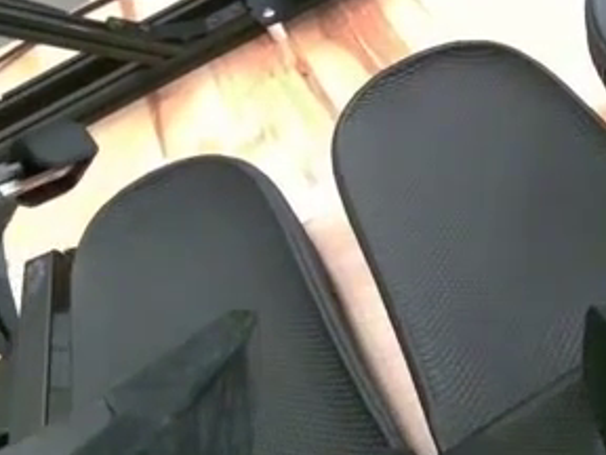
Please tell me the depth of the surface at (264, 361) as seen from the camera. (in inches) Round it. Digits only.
7

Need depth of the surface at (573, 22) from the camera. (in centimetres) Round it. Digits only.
45

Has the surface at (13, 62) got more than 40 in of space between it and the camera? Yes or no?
no

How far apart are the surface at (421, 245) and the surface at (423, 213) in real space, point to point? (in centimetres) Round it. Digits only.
1

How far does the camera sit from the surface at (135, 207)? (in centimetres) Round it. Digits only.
23

